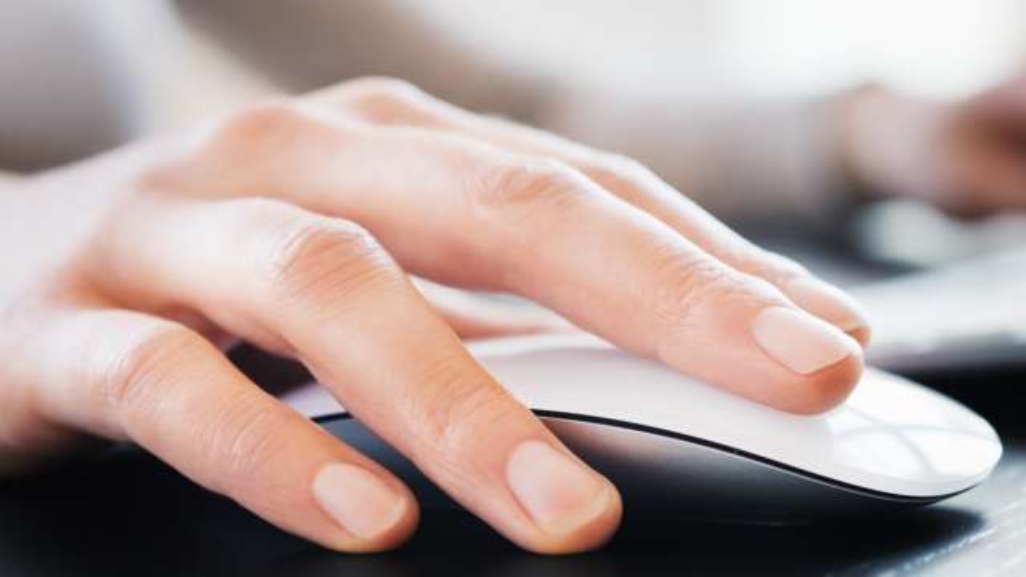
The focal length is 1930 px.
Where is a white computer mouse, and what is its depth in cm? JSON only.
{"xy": [723, 436], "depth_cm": 27.7}
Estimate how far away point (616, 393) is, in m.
0.287
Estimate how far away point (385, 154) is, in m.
0.333
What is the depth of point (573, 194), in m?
0.314
